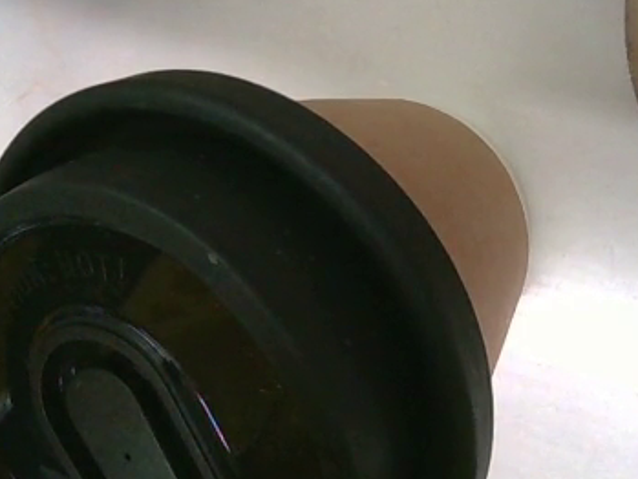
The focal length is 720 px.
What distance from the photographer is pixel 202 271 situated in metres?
0.08

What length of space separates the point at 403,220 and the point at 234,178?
2.0cm

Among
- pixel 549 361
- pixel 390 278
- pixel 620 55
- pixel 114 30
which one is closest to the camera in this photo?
pixel 390 278

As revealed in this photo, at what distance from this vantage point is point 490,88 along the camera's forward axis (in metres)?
0.16

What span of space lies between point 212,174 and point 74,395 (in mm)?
39

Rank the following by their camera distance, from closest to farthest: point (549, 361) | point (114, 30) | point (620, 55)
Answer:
point (620, 55) < point (549, 361) < point (114, 30)

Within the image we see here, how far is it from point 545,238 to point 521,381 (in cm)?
3.7

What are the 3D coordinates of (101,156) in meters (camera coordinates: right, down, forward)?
(-0.027, -0.010, 0.089)

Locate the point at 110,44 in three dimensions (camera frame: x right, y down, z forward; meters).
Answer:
(-0.060, -0.056, 0.208)

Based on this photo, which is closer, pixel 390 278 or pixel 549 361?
pixel 390 278

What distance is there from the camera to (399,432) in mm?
82

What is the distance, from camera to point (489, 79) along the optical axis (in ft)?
0.53

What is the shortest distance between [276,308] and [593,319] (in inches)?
4.41

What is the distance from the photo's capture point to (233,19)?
18.7cm

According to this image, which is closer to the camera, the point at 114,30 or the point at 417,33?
the point at 417,33

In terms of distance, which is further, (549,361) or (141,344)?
(549,361)

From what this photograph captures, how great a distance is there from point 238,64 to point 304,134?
11.3 cm

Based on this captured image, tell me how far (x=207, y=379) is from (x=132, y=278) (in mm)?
15

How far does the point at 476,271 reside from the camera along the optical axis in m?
0.12

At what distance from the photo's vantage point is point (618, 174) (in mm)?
153

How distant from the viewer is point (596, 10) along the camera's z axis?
147 mm

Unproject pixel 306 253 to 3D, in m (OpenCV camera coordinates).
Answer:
(-0.001, 0.002, 0.080)

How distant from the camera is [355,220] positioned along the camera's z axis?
81 mm
